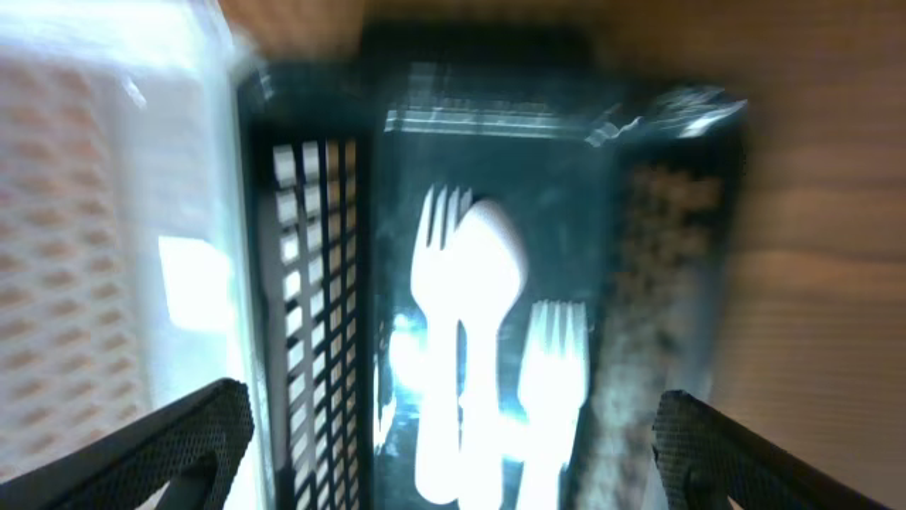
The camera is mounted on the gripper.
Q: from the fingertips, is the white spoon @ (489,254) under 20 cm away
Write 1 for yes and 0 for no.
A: 1
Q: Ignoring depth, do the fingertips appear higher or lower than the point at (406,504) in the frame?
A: higher
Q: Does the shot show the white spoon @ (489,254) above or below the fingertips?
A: above
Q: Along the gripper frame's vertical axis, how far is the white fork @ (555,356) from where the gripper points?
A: 5.8 cm down
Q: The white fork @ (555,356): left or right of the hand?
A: right
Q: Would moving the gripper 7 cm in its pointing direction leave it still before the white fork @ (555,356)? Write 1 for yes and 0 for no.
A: 1
